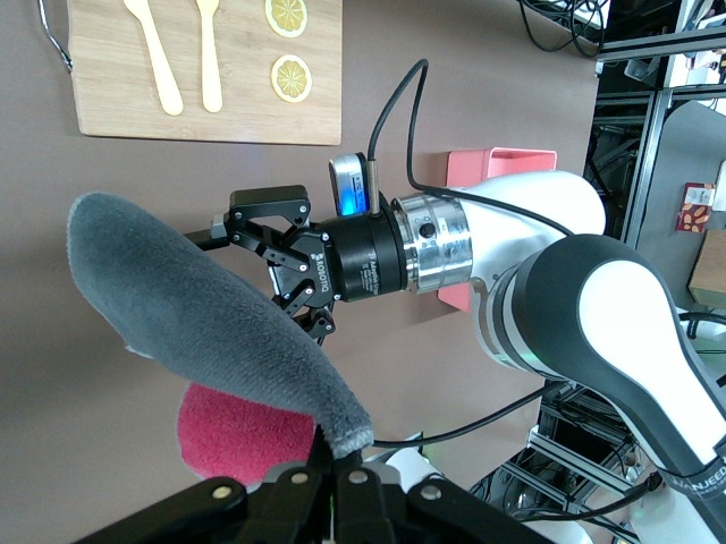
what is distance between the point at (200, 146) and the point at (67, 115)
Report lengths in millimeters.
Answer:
137
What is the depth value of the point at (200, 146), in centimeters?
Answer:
53.5
